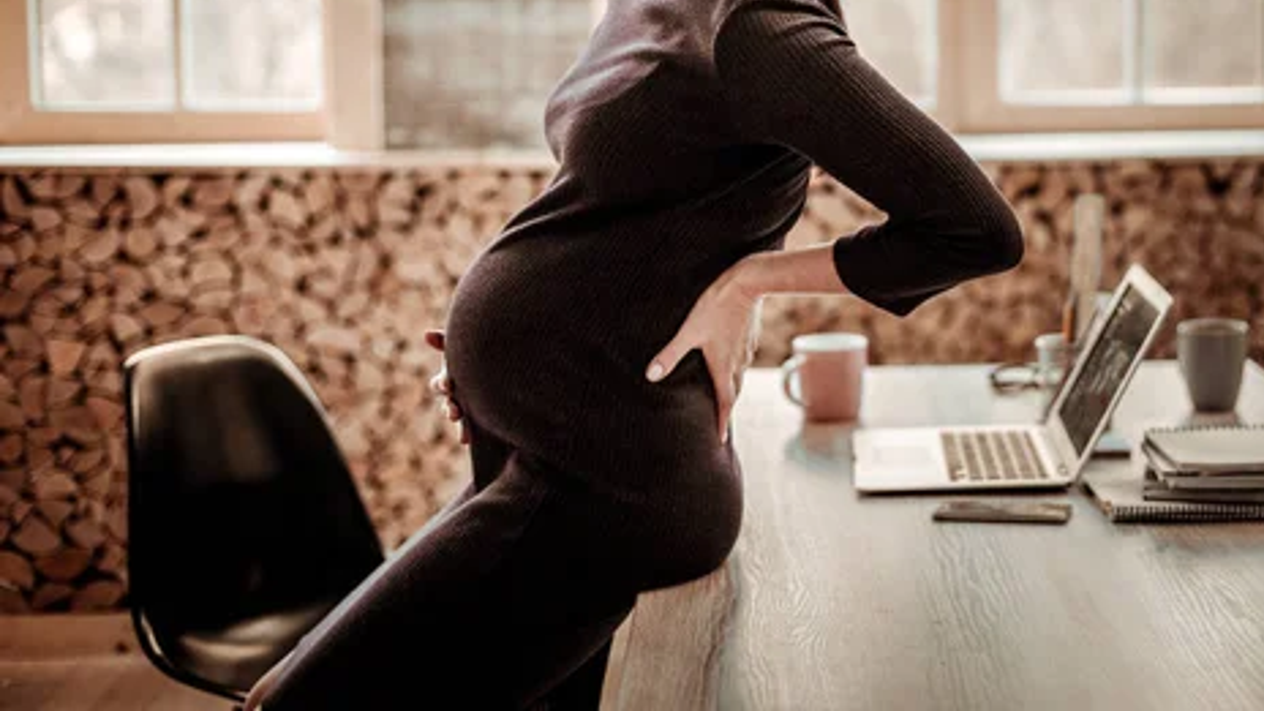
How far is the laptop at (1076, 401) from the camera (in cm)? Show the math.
Edge pixels: (856, 492), (1173, 300)
Physical size ~ 45.5 cm
Apparent size = sqrt((1173 - 856)**2 + (492 - 300)**2) = 371 px
Focal length ~ 1690 px
Depth = focal length * physical size / apparent size = 1690 * 45.5 / 371 = 207.3 cm
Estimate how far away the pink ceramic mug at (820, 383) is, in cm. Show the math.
Edge pixels: (825, 332), (825, 424)
Physical size ~ 12.7 cm
Apparent size = 424 - 332 = 92 px
Depth = focal length * physical size / apparent size = 1690 * 12.7 / 92 = 233.3 cm
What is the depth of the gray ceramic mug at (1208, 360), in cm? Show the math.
Edge pixels: (1212, 317), (1212, 415)
Physical size ~ 13.3 cm
Apparent size = 415 - 317 = 98 px
Depth = focal length * physical size / apparent size = 1690 * 13.3 / 98 = 229.4 cm
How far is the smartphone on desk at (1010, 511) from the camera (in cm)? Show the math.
Edge pixels: (934, 511), (1072, 512)
Physical size ~ 15.2 cm
Apparent size = sqrt((1072 - 934)**2 + (512 - 511)**2) = 138 px
Depth = focal length * physical size / apparent size = 1690 * 15.2 / 138 = 186.1 cm
